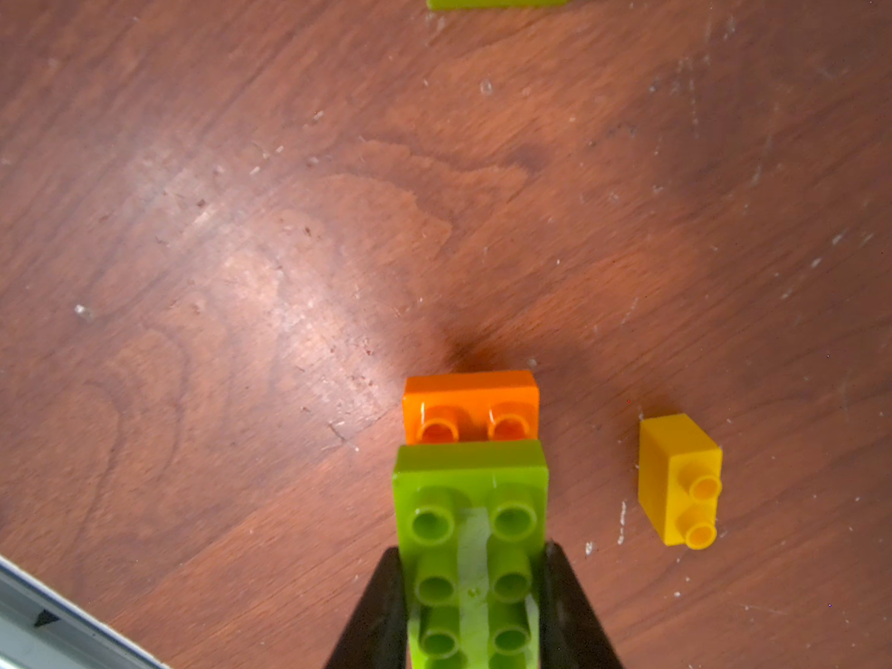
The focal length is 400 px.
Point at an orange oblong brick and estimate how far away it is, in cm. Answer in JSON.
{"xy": [486, 404], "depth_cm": 9.8}
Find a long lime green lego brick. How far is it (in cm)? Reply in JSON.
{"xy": [478, 472], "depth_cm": 8.0}
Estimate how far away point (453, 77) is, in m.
0.10
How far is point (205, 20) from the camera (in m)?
0.09
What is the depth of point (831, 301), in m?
0.12
